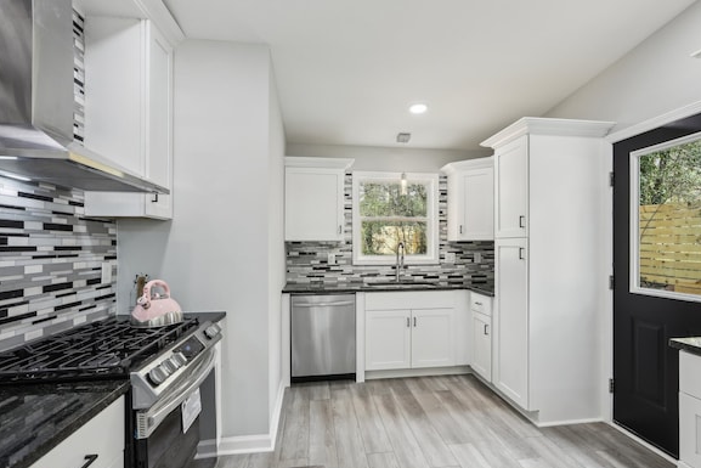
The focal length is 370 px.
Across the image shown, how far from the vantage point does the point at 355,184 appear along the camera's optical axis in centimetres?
437

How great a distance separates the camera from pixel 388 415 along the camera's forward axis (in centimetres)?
287

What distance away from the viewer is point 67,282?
6.02 feet

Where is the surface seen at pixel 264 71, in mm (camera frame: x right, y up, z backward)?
(-552, 1046, -2437)

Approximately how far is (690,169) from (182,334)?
9.69ft

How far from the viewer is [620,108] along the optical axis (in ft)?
8.62

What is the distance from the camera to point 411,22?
225 cm

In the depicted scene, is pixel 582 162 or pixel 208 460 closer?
pixel 208 460

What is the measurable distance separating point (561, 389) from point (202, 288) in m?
2.63

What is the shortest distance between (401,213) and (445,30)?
243cm

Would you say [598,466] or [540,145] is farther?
[540,145]

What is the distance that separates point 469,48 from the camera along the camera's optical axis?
2.50m

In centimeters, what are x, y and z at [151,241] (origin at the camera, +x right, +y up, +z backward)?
(-121, -5, -233)

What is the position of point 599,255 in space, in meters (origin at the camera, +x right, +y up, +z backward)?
(1.87, -0.16, -2.72)

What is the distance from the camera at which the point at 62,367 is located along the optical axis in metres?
1.24

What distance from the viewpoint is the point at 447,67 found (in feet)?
9.01

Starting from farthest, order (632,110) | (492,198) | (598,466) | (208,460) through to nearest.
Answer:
(492,198), (632,110), (598,466), (208,460)

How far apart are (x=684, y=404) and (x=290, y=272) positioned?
344 centimetres

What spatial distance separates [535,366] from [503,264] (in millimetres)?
811

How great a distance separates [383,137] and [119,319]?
3.06 m

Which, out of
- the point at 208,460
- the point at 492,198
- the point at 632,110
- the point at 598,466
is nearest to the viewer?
the point at 208,460

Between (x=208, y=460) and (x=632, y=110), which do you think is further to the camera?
(x=632, y=110)

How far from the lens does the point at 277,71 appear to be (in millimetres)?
2837
